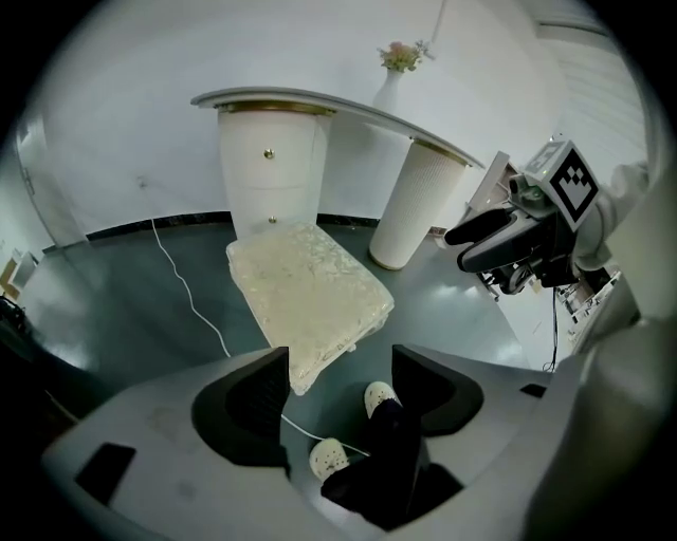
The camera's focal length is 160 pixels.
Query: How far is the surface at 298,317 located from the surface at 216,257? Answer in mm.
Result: It comes to 835 mm.
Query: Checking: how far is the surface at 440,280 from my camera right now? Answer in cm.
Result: It's roughly 105 cm from the lens.
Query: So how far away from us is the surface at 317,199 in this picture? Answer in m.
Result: The surface at 317,199 sits about 0.65 m away.
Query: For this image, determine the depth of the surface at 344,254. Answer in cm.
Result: I'd say 38 cm.
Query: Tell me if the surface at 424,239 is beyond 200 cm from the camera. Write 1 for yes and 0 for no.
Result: 0
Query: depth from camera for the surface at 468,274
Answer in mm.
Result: 1190 mm, roughly.
